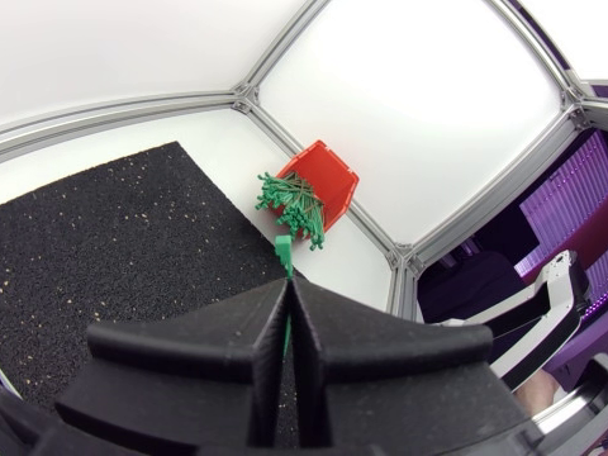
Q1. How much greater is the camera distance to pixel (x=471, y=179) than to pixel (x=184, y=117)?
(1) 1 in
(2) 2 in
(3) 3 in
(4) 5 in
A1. 4

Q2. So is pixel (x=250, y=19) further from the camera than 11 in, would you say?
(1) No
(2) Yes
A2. 2

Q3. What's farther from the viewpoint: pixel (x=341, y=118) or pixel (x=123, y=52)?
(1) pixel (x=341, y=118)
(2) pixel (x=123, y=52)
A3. 1

